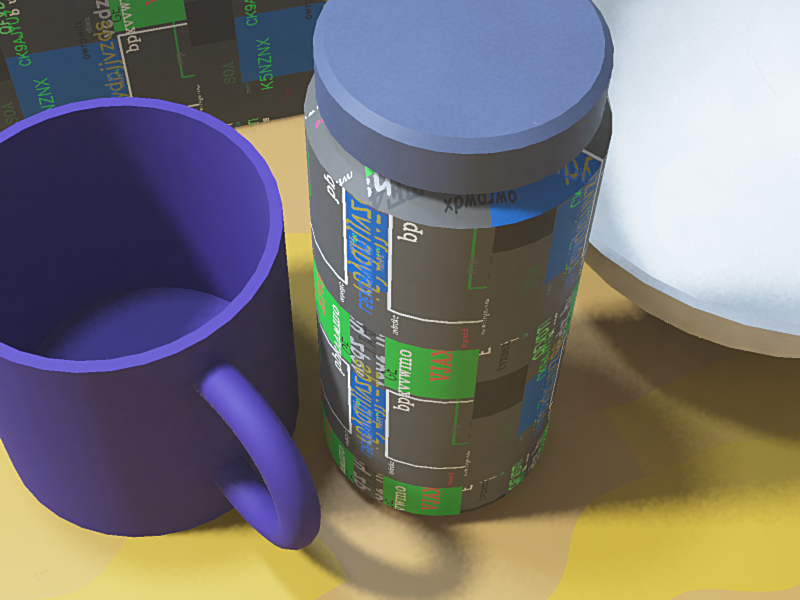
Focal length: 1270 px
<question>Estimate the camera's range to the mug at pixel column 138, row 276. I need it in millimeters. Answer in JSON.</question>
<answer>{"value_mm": 376}</answer>
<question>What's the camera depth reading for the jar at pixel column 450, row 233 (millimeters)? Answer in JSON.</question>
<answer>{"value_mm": 241}</answer>
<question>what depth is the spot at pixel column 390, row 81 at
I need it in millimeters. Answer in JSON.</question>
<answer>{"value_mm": 234}</answer>
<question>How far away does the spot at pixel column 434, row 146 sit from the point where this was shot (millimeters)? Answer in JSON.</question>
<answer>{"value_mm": 226}</answer>
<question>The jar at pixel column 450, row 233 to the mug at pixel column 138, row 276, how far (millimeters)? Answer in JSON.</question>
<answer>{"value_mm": 161}</answer>
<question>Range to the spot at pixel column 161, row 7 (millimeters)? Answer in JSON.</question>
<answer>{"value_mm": 377}</answer>
